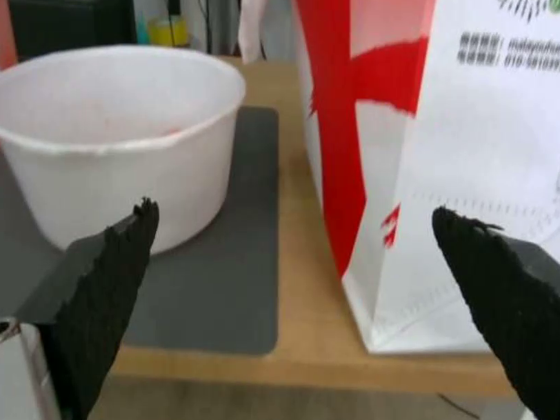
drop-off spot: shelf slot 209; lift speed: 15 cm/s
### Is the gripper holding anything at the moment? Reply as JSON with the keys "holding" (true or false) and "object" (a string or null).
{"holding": false, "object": null}

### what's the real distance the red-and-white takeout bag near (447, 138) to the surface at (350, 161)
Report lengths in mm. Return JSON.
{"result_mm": 65}

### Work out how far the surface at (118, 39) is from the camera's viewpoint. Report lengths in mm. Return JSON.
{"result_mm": 715}

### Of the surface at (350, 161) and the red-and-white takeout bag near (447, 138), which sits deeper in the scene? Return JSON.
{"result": "surface at (350, 161)"}

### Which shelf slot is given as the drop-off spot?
The drop-off spot is shelf slot 209.

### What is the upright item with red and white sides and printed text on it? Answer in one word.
Bag

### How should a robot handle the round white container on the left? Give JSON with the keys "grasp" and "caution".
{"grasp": "pinch the rim with one finger inside and one outside", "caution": "keep it level and squeeze gently, since it may have something inside"}

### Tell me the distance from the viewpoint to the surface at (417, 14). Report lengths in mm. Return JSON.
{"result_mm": 169}

